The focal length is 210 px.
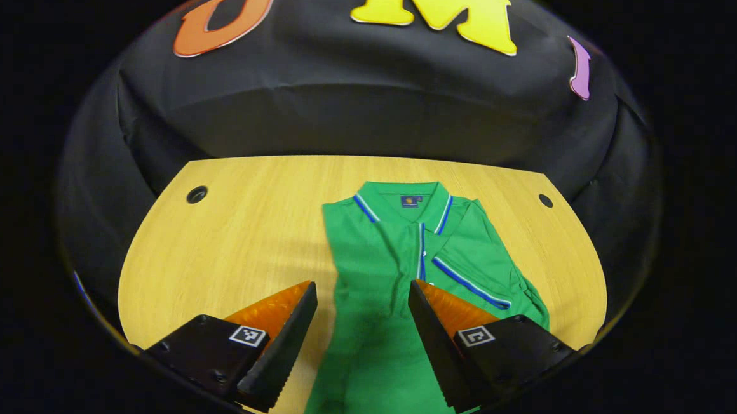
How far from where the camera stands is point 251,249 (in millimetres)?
249

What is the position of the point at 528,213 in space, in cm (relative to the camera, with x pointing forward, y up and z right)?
(35.0, -1.7, 35.6)

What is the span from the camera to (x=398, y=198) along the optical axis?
1.122 ft

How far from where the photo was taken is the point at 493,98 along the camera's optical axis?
0.311 m

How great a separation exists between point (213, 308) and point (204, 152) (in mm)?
428

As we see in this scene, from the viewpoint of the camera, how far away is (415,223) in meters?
0.298

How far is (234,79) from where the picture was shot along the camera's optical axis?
258 mm

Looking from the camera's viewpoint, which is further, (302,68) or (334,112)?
(334,112)

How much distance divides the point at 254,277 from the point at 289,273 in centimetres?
5.0

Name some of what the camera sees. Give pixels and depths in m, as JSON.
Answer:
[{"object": "striped collar", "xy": [371, 201], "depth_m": 0.327}, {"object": "light wooden table", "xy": [248, 226], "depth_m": 0.278}]

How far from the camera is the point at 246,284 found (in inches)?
8.23

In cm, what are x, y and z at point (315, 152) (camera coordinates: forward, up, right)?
(42.0, 13.5, -11.6)

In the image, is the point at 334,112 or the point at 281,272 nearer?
the point at 281,272

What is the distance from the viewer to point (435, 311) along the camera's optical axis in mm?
98

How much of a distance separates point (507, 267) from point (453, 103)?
13.87 inches

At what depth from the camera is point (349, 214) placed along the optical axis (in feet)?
1.015

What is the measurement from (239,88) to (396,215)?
41.4 centimetres

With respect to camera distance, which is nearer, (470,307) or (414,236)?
(470,307)
